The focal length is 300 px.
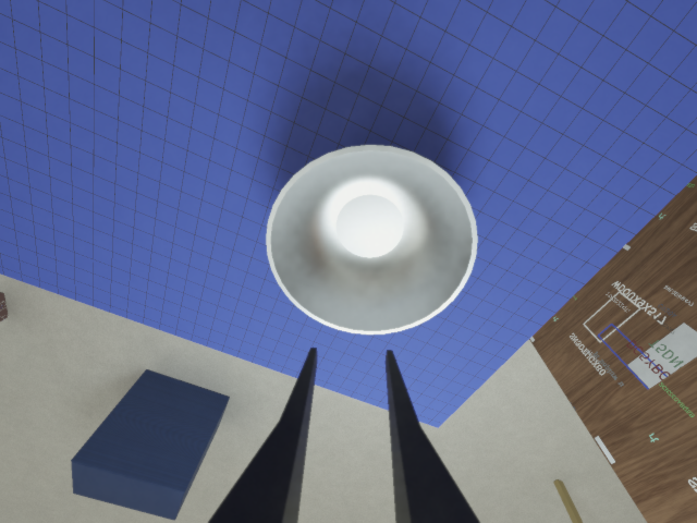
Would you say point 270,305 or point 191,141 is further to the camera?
point 270,305

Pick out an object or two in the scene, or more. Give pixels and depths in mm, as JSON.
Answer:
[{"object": "bowl", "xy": [371, 239], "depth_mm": 247}]

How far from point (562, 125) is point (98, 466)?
5.237 feet

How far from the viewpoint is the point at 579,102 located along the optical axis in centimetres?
19.4

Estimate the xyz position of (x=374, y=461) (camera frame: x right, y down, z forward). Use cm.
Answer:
(14.2, 111.0, 166.8)

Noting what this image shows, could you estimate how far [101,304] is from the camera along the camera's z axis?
30.8 centimetres

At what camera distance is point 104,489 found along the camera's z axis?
115.0 cm

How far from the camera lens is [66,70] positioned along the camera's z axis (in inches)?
8.12

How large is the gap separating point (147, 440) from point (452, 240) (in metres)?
1.509

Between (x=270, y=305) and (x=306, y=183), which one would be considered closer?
(x=306, y=183)

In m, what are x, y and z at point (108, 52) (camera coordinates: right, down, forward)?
(-0.160, -0.139, 0.199)

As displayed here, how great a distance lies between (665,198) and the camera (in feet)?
0.719

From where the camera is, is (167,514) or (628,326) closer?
(628,326)

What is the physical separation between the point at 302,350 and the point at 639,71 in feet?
1.111

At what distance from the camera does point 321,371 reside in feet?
1.090

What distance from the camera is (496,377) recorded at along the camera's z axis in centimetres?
129.1

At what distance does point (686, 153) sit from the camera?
204mm

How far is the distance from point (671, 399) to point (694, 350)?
0.076 m
